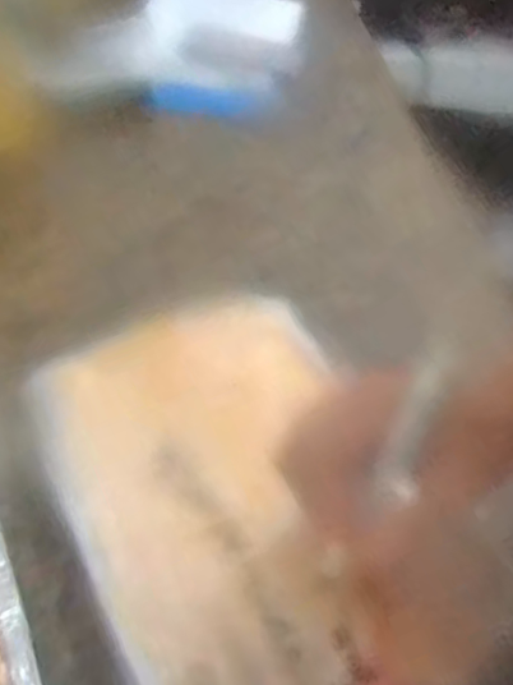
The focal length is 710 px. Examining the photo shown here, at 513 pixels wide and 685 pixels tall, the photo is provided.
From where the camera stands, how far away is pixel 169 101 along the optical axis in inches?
35.11

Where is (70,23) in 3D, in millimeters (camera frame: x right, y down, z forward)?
(-240, -411, 872)

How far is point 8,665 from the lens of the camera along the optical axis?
36.3cm

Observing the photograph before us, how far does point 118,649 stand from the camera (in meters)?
0.425

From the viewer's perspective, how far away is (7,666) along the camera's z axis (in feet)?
1.193

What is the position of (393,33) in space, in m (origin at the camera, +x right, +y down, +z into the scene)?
(0.251, -0.563, 1.253)

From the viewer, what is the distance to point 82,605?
1.438 feet

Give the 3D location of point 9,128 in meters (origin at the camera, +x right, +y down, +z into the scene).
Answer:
(-0.279, -0.242, 0.774)

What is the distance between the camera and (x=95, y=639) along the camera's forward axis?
1.398ft

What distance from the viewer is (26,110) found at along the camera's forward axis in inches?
30.61

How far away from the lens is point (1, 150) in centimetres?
77.4

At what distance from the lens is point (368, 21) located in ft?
4.098
